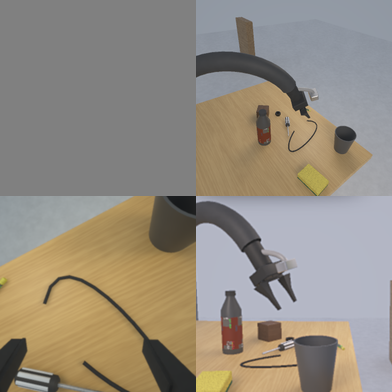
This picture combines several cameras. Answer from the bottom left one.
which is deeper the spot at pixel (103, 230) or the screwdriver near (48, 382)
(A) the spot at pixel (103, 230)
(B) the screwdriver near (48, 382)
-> A
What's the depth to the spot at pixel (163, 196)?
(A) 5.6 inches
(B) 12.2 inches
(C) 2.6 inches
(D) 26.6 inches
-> A
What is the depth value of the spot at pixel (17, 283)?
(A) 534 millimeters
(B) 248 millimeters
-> B
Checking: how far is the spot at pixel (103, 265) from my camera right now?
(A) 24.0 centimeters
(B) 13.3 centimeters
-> A
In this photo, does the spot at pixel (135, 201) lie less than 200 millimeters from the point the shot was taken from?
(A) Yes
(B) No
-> B
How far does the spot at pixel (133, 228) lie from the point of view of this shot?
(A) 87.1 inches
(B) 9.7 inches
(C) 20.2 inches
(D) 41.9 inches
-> B
